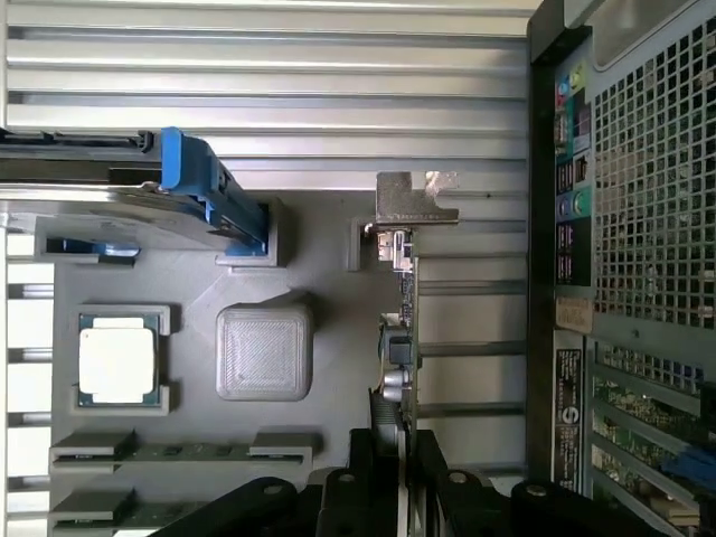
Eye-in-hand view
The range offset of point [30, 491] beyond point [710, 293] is one hundred sixteen millimetres.
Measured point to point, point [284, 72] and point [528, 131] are one hundred fifty-eight millimetres apart.
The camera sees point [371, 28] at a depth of two hundred eighty-two millimetres.
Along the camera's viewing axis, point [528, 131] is two hundred seventy millimetres out.
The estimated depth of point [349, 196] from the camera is two hundred seventy-eight millimetres.
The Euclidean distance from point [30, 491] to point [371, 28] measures three hundred sixty-three millimetres.
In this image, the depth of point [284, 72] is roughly two hundred eighty millimetres.
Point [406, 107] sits two hundred eighty-three millimetres from the camera.
